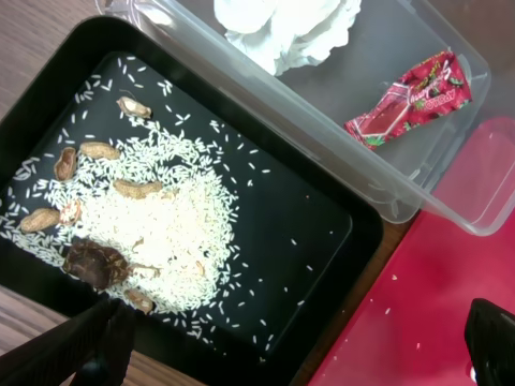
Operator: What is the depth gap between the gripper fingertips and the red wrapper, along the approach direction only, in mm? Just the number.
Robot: 257
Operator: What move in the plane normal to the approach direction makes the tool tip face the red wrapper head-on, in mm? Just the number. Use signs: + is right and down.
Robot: +120, -16
